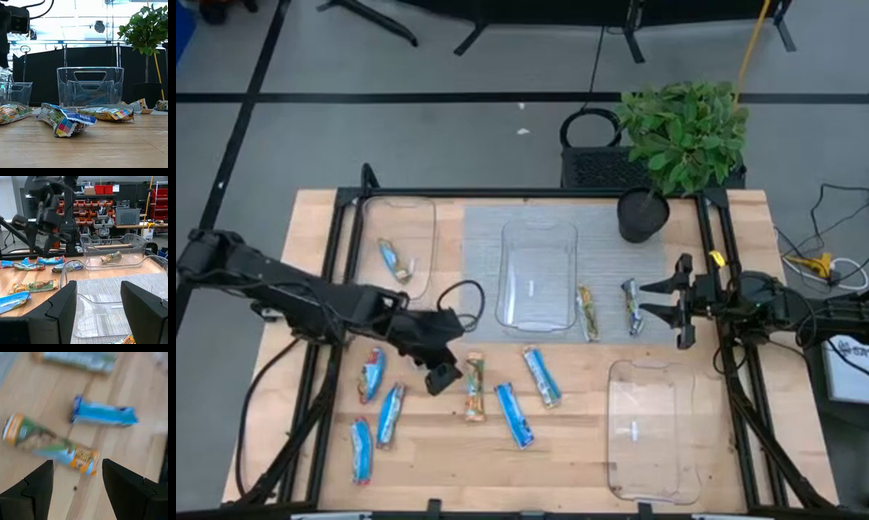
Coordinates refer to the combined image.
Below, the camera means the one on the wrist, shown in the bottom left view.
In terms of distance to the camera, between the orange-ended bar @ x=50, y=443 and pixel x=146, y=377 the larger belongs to pixel x=146, y=377.
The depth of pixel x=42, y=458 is 203 mm.
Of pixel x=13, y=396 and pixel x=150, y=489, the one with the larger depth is pixel x=13, y=396.
